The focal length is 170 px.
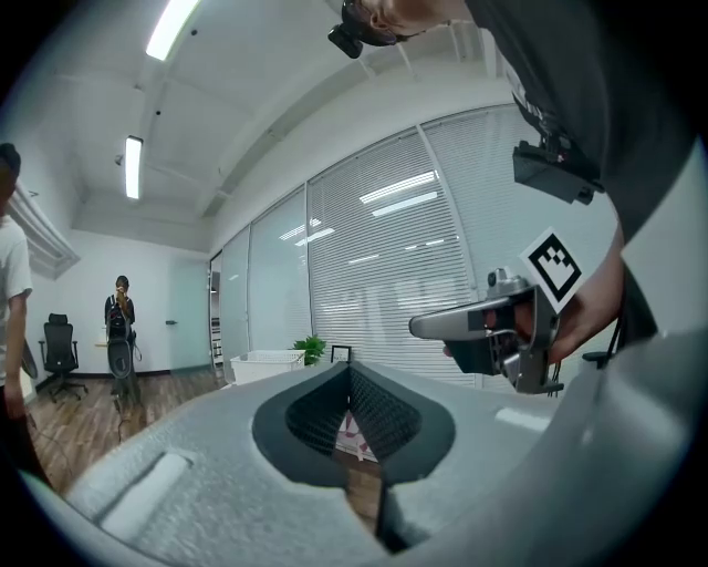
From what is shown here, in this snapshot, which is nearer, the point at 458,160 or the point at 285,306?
the point at 458,160

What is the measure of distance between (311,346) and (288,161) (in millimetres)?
2170

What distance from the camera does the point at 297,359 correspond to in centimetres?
76.6

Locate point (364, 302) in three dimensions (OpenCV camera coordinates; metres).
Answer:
(0.086, 0.142, 1.095)

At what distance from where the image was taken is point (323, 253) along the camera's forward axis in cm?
131.6

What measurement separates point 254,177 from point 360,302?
8.914 feet

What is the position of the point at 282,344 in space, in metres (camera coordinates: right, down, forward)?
(-0.659, 0.610, 1.479)

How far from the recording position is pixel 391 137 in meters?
1.093

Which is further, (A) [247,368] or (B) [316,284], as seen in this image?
(B) [316,284]

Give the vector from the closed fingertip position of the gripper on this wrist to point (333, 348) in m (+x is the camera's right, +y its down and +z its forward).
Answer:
(-0.134, 0.420, 1.018)

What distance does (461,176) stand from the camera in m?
0.831

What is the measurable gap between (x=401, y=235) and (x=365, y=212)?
33.4cm

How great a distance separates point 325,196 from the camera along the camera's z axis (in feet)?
4.533

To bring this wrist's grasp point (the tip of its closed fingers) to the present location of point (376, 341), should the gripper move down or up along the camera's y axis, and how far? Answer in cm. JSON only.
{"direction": "down", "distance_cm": 33.0}

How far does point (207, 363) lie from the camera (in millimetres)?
2730

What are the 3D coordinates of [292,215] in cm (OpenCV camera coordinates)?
(-59.9, -67.4, 158.6)

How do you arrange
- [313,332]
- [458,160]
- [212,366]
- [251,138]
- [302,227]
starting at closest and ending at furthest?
[458,160] → [313,332] → [302,227] → [251,138] → [212,366]

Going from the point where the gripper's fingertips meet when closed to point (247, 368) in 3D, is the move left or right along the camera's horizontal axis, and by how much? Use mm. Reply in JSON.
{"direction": "left", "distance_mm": 528}

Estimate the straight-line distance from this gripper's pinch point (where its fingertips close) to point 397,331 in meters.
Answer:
0.924

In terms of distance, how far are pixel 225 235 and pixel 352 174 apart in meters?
2.706

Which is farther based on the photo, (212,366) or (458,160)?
(212,366)

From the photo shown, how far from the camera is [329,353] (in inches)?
46.36

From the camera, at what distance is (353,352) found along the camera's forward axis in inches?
42.68

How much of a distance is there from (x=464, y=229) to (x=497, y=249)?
215mm

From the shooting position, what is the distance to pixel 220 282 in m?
2.551

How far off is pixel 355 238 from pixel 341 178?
61.1 cm

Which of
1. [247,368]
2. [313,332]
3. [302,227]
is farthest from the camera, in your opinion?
[302,227]
